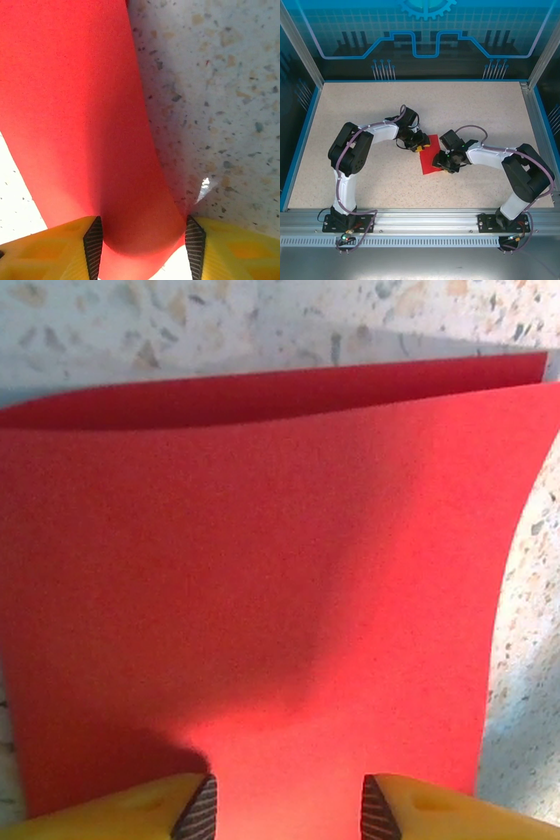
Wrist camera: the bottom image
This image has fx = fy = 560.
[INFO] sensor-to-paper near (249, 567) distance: 74mm
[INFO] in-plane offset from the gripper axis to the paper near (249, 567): left 5mm, up 42mm
